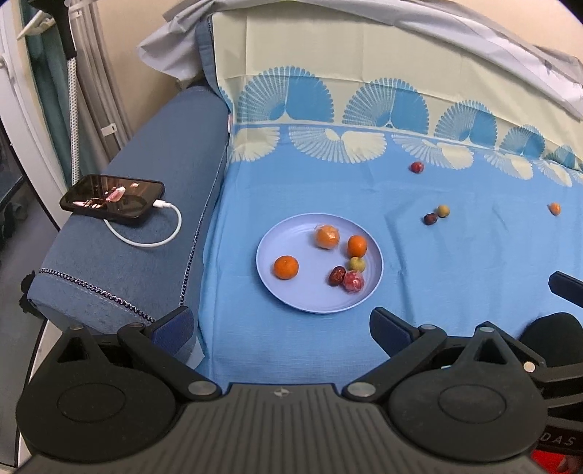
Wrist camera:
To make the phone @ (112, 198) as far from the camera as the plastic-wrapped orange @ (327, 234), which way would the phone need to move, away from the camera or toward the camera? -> away from the camera
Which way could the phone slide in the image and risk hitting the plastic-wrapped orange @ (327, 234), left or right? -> right
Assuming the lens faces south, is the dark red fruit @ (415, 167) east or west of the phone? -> west
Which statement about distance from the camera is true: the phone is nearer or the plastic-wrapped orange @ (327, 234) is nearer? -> the phone is nearer
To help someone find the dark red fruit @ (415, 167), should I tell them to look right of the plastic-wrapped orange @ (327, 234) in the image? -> yes
